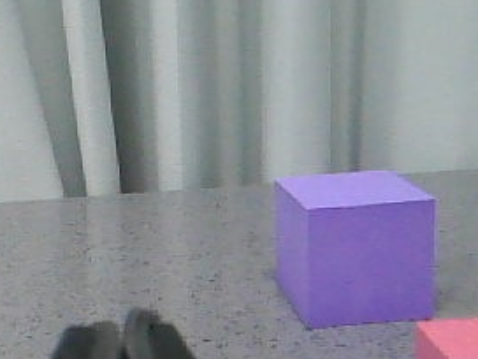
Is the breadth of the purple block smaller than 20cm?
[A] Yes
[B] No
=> [A] Yes
